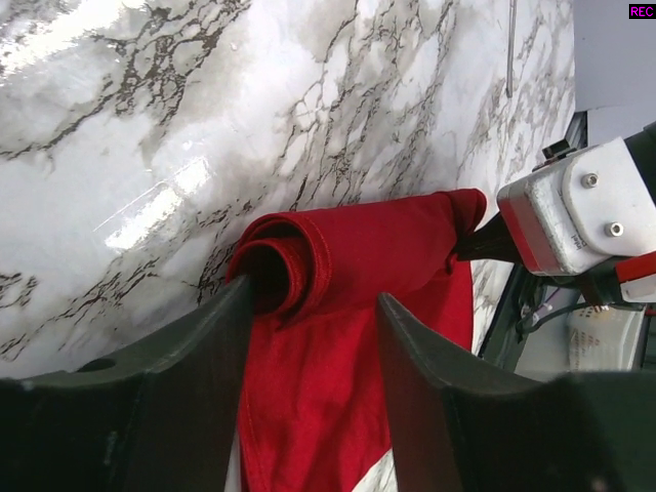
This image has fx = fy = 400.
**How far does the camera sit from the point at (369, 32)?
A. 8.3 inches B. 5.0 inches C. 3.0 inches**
A

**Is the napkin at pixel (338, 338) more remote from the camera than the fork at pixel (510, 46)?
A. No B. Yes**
A

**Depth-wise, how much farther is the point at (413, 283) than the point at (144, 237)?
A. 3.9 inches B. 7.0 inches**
A

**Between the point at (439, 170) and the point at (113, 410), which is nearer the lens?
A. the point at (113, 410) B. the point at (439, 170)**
A

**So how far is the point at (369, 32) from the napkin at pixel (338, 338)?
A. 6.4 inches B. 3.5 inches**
A

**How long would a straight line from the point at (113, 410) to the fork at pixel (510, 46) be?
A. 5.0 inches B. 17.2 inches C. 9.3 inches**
B

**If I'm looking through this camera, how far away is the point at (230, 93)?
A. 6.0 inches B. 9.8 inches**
A

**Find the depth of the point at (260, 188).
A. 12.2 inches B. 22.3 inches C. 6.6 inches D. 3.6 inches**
C

